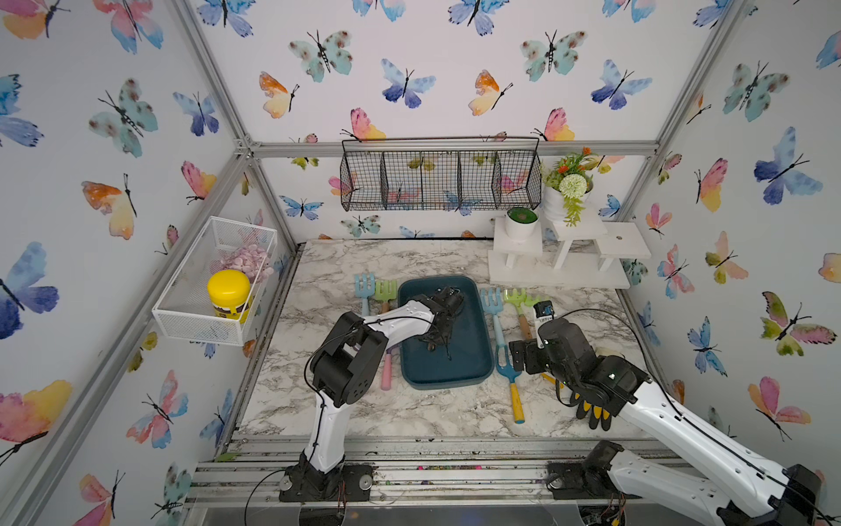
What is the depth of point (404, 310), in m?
0.656
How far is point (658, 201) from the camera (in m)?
0.995
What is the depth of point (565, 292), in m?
1.101
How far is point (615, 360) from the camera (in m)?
0.542
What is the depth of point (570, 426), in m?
0.838
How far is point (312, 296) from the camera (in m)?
1.096
